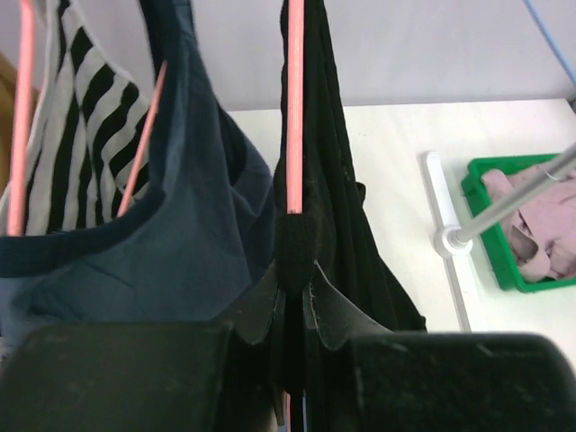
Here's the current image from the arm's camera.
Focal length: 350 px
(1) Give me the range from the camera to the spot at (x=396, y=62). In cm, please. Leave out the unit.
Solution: 66.3
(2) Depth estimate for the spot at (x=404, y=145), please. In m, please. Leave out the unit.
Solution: 0.714
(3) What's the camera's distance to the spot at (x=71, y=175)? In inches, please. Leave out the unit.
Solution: 10.7
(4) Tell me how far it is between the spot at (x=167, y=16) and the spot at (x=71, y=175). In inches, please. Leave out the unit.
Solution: 5.5
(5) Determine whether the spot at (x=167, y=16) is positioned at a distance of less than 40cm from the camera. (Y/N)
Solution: Y.
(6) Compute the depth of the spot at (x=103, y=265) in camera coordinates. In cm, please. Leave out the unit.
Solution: 19.5
